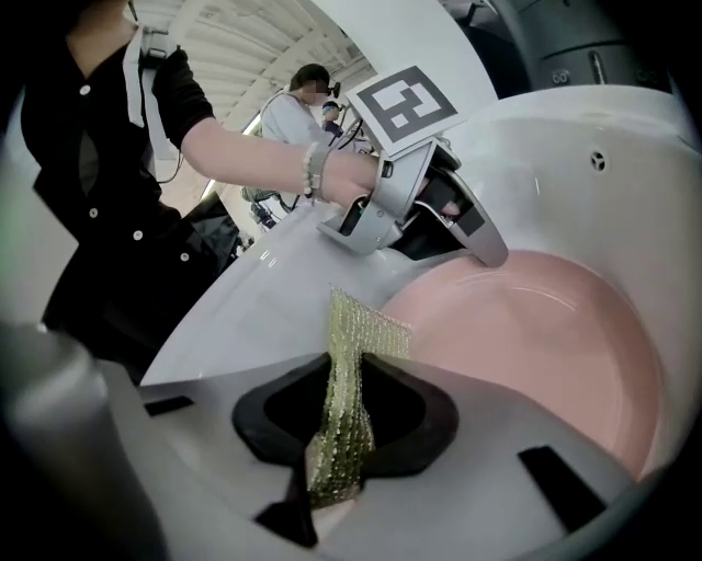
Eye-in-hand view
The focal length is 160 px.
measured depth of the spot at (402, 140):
3.2 in
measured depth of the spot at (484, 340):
4.6 in
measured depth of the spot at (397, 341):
5.0 in
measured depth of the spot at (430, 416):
1.6 in
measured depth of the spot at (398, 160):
3.5 in
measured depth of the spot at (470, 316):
5.3 in
